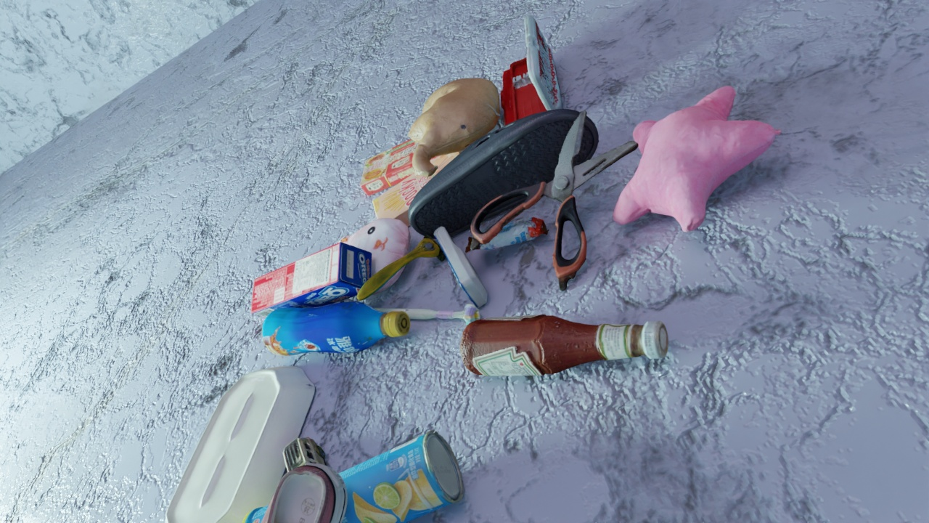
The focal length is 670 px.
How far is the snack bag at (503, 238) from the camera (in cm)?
81.1
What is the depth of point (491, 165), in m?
0.82
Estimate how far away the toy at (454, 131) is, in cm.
99.3
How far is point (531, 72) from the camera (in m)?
0.95
